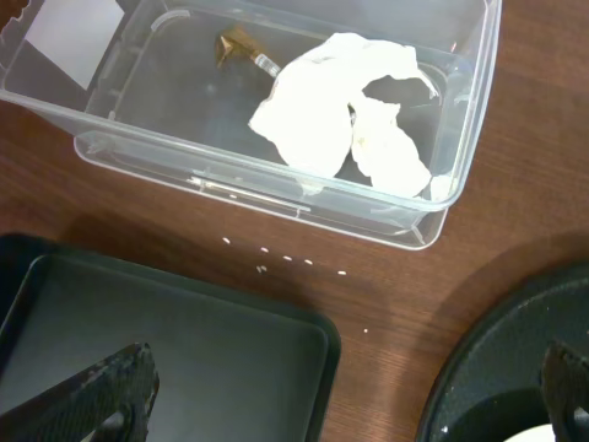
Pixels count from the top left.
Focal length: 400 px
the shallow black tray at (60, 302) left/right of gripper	left
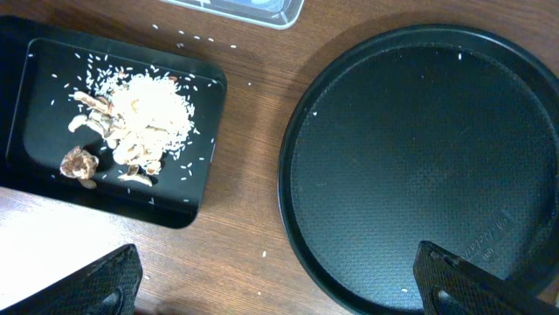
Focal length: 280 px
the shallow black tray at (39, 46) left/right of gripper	left
